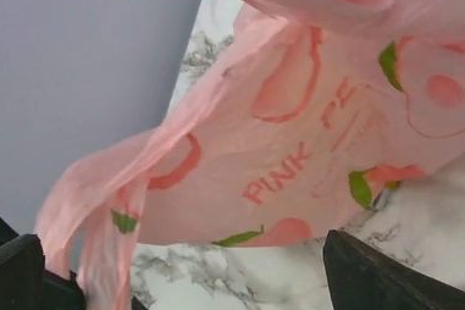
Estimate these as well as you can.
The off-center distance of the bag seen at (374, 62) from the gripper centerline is 10.5cm to the right.
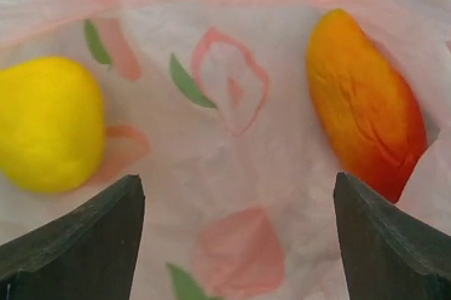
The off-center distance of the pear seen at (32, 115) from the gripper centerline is 10.8cm to the left.
